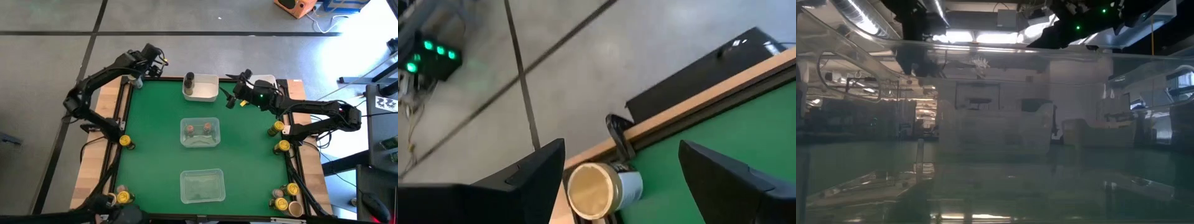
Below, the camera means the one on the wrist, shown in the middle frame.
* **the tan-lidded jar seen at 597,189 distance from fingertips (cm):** 12.3
